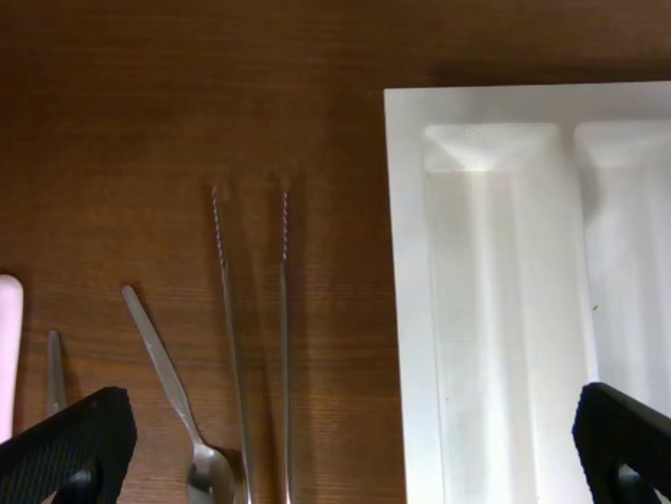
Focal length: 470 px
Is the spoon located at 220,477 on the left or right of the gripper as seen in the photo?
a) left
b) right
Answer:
a) left
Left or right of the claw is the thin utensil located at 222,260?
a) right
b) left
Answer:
b) left
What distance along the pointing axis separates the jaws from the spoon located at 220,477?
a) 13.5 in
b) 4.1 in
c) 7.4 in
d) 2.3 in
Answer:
b) 4.1 in
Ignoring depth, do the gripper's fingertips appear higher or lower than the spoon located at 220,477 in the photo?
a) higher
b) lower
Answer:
a) higher
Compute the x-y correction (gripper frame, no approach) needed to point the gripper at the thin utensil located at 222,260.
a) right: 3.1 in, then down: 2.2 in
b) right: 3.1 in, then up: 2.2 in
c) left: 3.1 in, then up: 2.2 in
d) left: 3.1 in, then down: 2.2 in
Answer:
d) left: 3.1 in, then down: 2.2 in
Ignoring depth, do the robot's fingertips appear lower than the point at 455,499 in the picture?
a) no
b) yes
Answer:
a) no
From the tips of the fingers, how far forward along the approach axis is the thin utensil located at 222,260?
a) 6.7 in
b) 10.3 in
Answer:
a) 6.7 in
